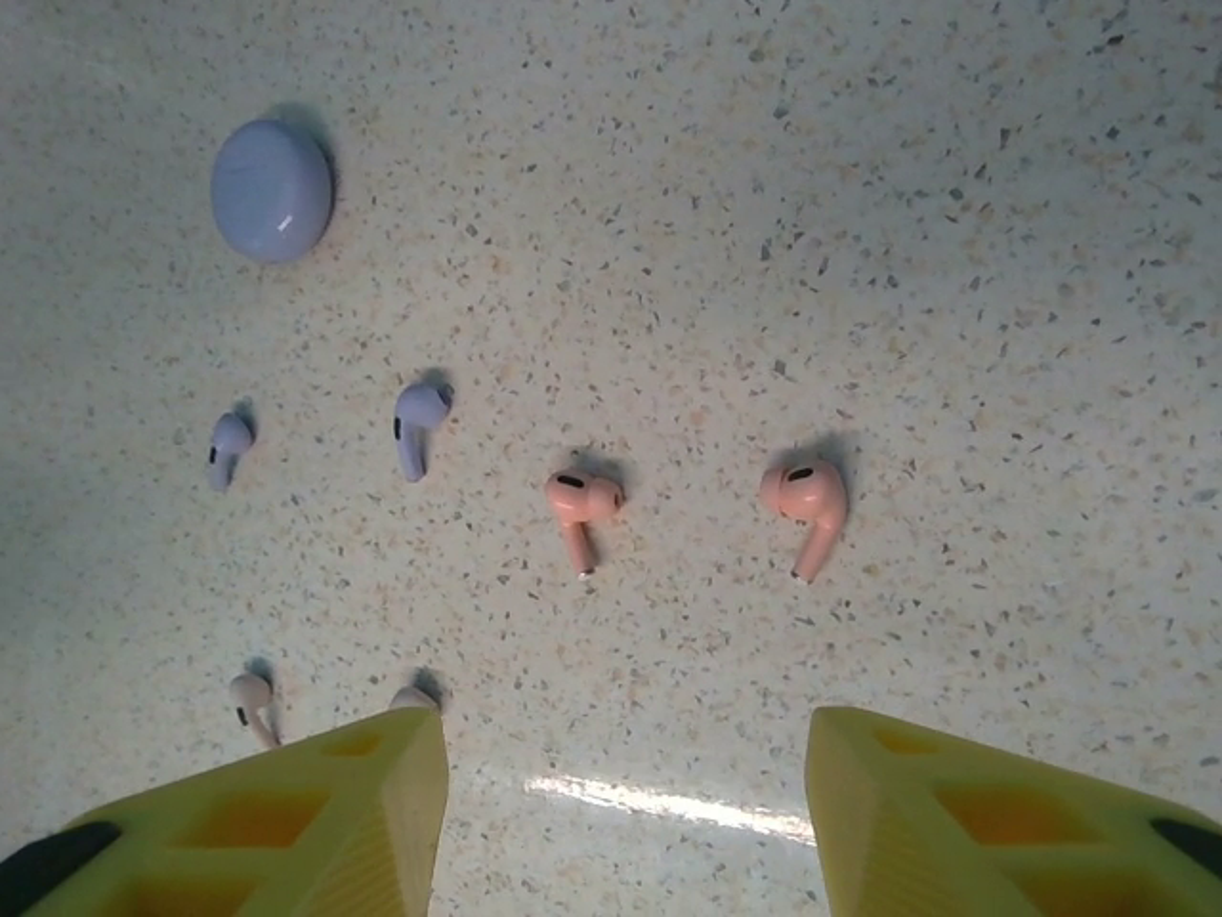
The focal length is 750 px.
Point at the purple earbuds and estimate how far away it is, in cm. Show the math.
Pixel: (417, 423)
Edge pixels: (401, 463), (432, 381)
Size in pixels = √((432 − 401)² + (463 − 381)²) = 88 px
Real size ≈ 2.9 cm
Distance from the camera = focal length × real size ÷ size in pixels = 750 × 2.9 ÷ 88 = 24.7 cm
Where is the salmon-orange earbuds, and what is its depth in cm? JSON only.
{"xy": [583, 501], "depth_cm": 21.5}
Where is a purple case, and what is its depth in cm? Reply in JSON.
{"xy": [273, 188], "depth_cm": 25.4}
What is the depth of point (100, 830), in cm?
6.3
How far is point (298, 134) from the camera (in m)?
0.26
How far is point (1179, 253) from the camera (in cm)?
16.1
